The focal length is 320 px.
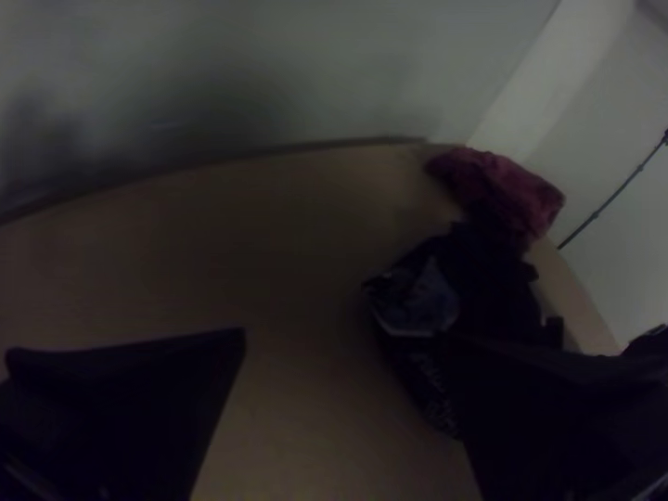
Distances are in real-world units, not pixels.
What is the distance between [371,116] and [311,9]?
0.35 metres

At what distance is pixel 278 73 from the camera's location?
0.49 meters

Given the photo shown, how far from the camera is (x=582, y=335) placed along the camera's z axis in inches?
20.55

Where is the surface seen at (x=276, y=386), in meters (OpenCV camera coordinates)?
(-0.057, 0.134, 0.292)

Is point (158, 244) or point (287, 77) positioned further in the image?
point (287, 77)

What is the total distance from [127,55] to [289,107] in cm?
32.7

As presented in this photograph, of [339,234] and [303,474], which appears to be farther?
[339,234]

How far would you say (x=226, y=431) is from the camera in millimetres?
249

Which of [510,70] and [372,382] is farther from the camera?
[510,70]

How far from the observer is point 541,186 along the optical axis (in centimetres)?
64.4

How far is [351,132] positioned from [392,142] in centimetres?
18.4

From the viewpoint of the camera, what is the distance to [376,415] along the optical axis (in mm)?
307

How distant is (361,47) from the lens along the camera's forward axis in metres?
0.53

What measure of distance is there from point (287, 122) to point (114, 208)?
0.38 meters

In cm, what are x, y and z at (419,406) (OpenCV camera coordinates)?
(9.7, 17.7, 32.4)

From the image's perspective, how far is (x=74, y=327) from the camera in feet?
0.79

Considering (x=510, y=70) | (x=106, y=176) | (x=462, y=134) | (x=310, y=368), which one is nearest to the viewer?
(x=310, y=368)

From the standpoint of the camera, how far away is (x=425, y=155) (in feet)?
2.25

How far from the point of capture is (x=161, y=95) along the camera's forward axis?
397 millimetres

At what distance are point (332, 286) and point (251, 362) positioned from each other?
13.9 cm

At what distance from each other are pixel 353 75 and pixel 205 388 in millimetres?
646

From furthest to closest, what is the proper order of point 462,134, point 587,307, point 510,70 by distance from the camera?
1. point 462,134
2. point 510,70
3. point 587,307

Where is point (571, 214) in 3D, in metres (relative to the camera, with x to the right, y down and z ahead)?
(1.179, -0.184, 1.264)
